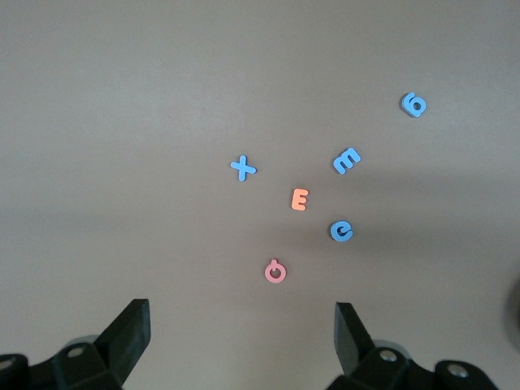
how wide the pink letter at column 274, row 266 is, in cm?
3.3
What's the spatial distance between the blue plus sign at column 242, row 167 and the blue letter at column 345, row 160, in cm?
15.2
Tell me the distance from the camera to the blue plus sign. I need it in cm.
47.0
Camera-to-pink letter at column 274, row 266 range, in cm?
49.8
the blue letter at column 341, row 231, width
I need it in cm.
3.2
